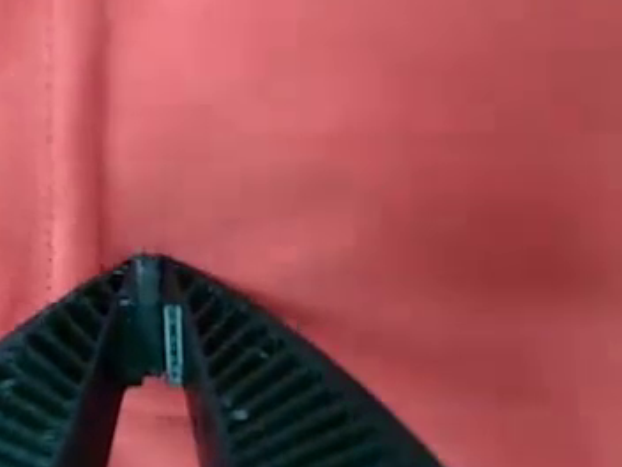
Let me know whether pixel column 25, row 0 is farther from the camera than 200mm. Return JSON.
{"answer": false}
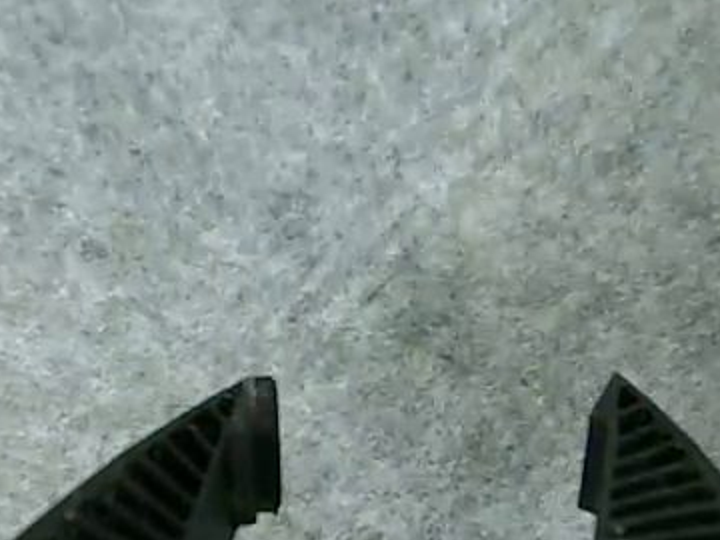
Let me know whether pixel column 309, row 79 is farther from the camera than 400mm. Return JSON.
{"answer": false}
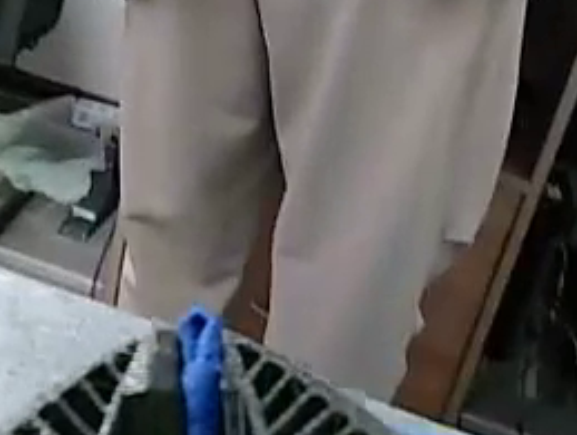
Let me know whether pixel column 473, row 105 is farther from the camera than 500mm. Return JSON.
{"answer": true}
